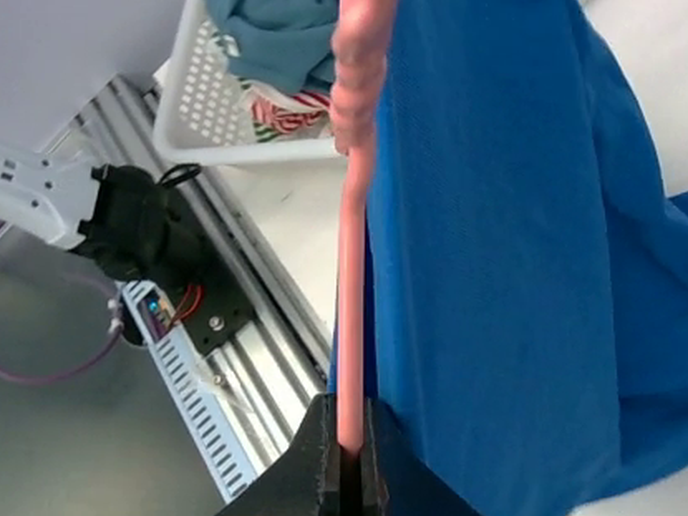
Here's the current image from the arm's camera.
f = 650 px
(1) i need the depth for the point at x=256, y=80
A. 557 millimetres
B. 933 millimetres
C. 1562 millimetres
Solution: A. 557 millimetres
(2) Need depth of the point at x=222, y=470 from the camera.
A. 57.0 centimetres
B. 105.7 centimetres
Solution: A. 57.0 centimetres
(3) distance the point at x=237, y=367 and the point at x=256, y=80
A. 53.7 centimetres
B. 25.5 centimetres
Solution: B. 25.5 centimetres
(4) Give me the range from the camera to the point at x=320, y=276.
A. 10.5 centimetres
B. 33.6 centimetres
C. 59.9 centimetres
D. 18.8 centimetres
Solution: C. 59.9 centimetres
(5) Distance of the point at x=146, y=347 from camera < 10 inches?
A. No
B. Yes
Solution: A. No
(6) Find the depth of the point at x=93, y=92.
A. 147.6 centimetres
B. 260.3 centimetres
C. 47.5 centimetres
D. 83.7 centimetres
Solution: D. 83.7 centimetres
